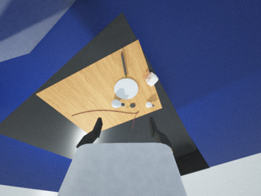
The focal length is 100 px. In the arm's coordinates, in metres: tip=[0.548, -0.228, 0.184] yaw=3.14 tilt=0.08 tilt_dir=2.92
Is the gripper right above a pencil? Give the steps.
Pencil: pixel (123, 64)
Spot straight below the gripper: (122, 67)
Gap right in the picture ≈ 0.006 m
Gap up in the picture ≈ 0.013 m
Picture right, in the arm's axes = (cos(yaw), sin(yaw)) = (cos(3.14), sin(3.14)) = (-1.000, 0.002)
Picture up, in the arm's axes = (-sin(yaw), cos(yaw)) = (-0.002, -1.000)
Move = gap right * picture right + gap up * picture up = 0.006 * (-1.000, 0.002) + 0.013 * (-0.002, -1.000) = (-0.006, -0.013) m
Goal = tip + move = (0.548, -0.228) + (-0.006, -0.013) = (0.542, -0.241) m
Length of the move = sqrt((-0.006)^2 + (-0.013)^2) = 0.014 m
Lined up (within 0.02 m)? 0.014 < 0.02, so yes
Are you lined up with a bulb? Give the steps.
Bulb: pixel (117, 103)
Spot straight below the gripper: (122, 67)
Gap right in the picture ≈ -0.029 m
Gap up in the picture ≈ -0.142 m
Picture right, in the arm's axes = (cos(yaw), sin(yaw)) = (cos(3.14), sin(3.14)) = (-1.000, 0.002)
Picture up, in the arm's axes = (-sin(yaw), cos(yaw)) = (-0.002, -1.000)
Move = gap right * picture right + gap up * picture up = -0.029 * (-1.000, 0.002) + (-0.142) * (-0.002, -1.000) = (0.029, 0.142) m
Goal = tip + move = (0.548, -0.228) + (0.029, 0.142) = (0.577, -0.086) m
Length of the move = sqrt(0.029^2 + 0.142^2) = 0.145 m
Lined up (within 0.02 m)? 0.145 >= 0.02, so no
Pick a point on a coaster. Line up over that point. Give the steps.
Coaster: pixel (126, 88)
Spot straight below the gripper: (122, 67)
Gap right in the picture ≈ 0.012 m
Gap up in the picture ≈ -0.088 m
Picture right, in the arm's axes = (cos(yaw), sin(yaw)) = (cos(3.14), sin(3.14)) = (-1.000, 0.002)
Picture up, in the arm's axes = (-sin(yaw), cos(yaw)) = (-0.002, -1.000)
Move = gap right * picture right + gap up * picture up = 0.012 * (-1.000, 0.002) + (-0.088) * (-0.002, -1.000) = (-0.012, 0.088) m
Goal = tip + move = (0.548, -0.228) + (-0.012, 0.088) = (0.536, -0.140) m
Length of the move = sqrt((-0.012)^2 + 0.088^2) = 0.089 m
Lined up before moving (within 0.02 m)? 0.089 >= 0.02, so no
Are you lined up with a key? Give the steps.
Key: pixel (131, 105)
Spot straight below the gripper: (122, 67)
Gap right in the picture ≈ 0.035 m
Gap up in the picture ≈ -0.183 m
Picture right, in the arm's axes = (cos(yaw), sin(yaw)) = (cos(3.14), sin(3.14)) = (-1.000, 0.002)
Picture up, in the arm's axes = (-sin(yaw), cos(yaw)) = (-0.002, -1.000)
Move = gap right * picture right + gap up * picture up = 0.035 * (-1.000, 0.002) + (-0.183) * (-0.002, -1.000) = (-0.035, 0.183) m
Goal = tip + move = (0.548, -0.228) + (-0.035, 0.183) = (0.513, -0.045) m
Length of the move = sqrt((-0.035)^2 + 0.183^2) = 0.186 m
Lined up (within 0.02 m)? 0.186 >= 0.02, so no
